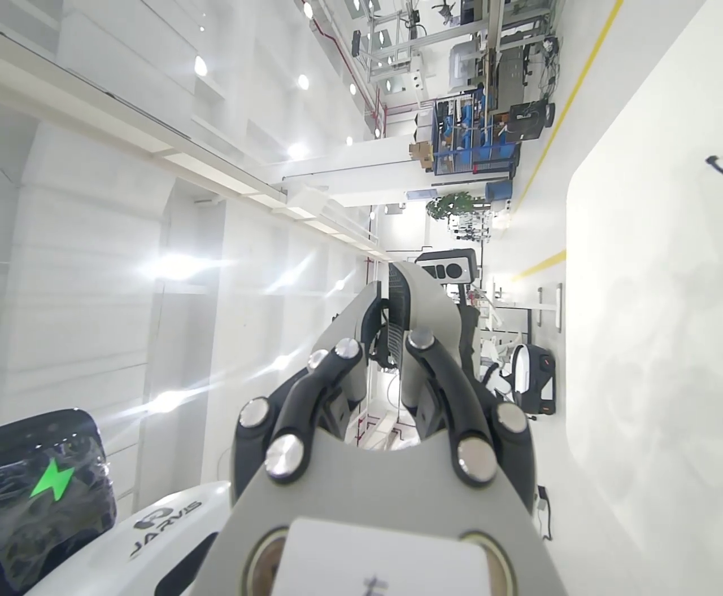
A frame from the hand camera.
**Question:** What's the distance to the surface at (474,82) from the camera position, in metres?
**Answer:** 3.536

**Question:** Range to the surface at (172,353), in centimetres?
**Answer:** 365.9

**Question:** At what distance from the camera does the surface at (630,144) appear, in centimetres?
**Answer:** 36.0

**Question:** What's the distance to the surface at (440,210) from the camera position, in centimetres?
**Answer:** 593.9

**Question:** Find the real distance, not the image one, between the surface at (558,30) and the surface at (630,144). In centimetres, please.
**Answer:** 393.5

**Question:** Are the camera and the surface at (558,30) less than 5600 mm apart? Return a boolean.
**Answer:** True

